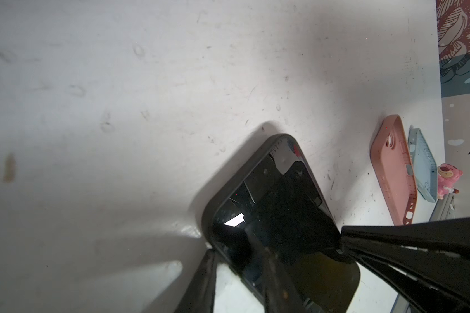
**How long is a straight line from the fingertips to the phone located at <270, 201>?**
3.3 cm.

